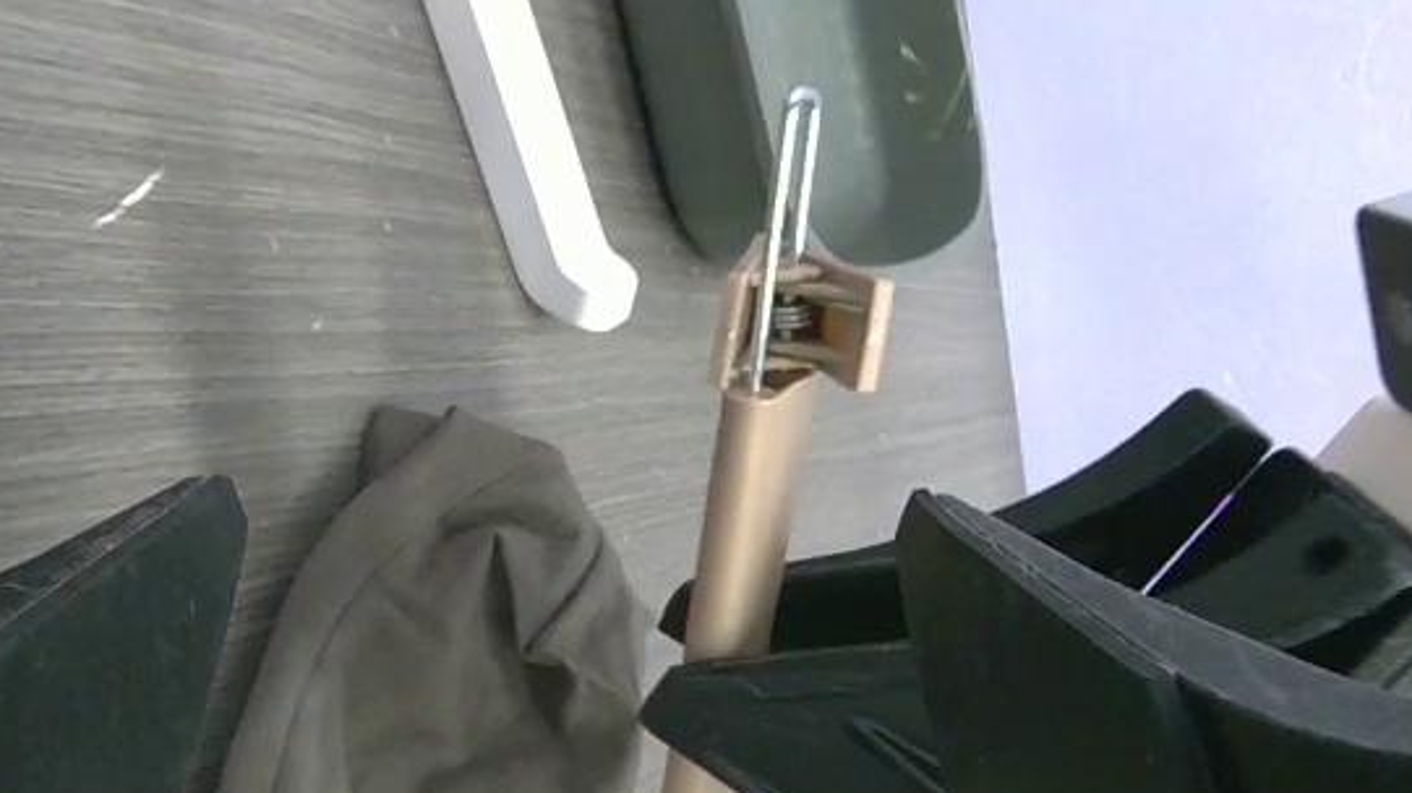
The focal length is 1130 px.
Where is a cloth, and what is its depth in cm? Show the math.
Position in the image: (431, 755)
Opposite edges: (285, 607), (632, 772)
Size in pixels = √((632 − 285)² + (772 − 607)²) = 384 px
Physical size ≈ 10.8 cm
Distance = focal length × physical size ÷ size in pixels = 1130 × 10.8 ÷ 384 = 31.8 cm
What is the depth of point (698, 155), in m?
0.435
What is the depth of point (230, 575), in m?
0.146
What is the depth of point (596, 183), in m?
0.425
